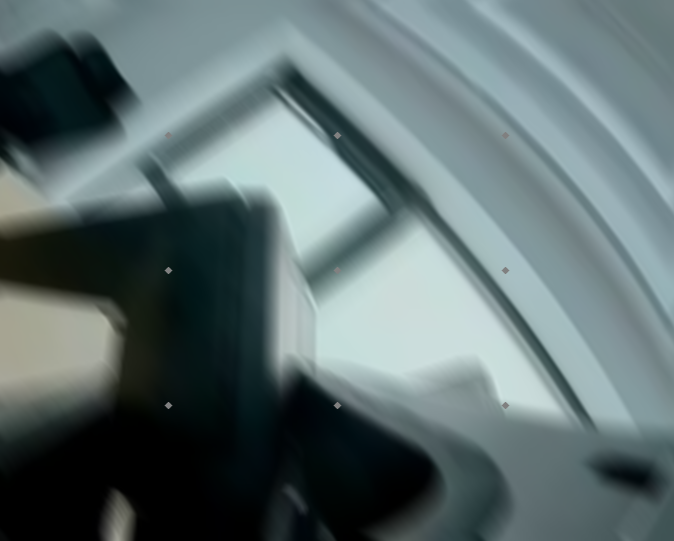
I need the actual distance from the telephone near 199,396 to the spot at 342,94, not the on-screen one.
1.72 metres
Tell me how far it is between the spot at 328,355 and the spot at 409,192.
0.78 metres
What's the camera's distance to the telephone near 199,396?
0.07 metres
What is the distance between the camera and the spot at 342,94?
1.58 metres
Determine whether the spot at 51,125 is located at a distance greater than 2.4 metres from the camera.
No
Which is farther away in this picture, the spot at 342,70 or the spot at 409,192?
The spot at 409,192
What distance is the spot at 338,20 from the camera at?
1.49 metres
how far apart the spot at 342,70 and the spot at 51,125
1.24 metres
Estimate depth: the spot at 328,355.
1.58 metres
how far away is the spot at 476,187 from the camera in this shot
1.41 metres
